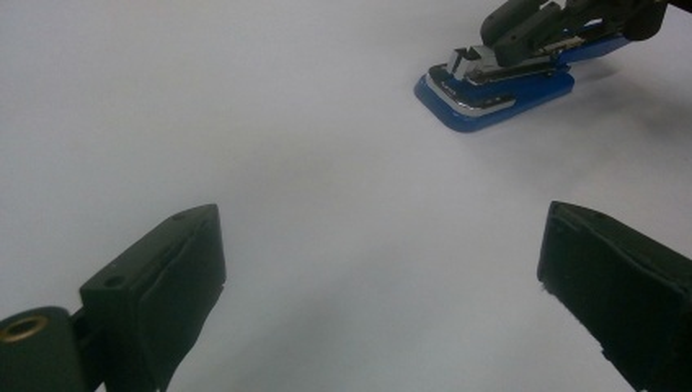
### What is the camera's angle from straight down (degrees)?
Approximately 40°

